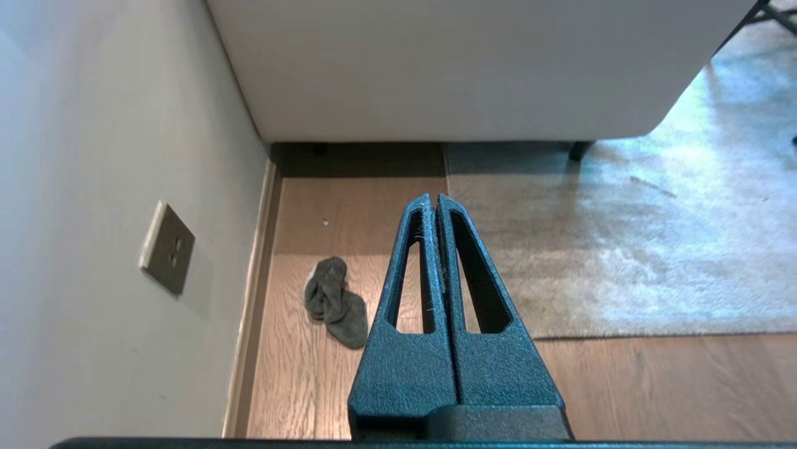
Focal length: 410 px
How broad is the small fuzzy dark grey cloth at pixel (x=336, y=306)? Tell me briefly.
9.8 centimetres, roughly.
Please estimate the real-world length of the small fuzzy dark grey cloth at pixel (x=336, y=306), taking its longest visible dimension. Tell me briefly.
Roughly 17.3 centimetres at its longest.
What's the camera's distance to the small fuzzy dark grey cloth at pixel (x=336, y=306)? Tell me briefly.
About 76.1 centimetres from the camera.
